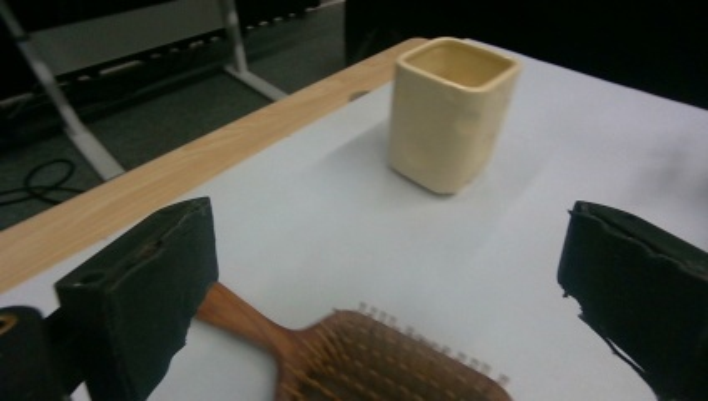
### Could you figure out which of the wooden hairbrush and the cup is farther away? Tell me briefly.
My answer is the cup.

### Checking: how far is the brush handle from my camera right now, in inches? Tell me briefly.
That's 9.3 in.

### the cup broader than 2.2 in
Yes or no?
Yes

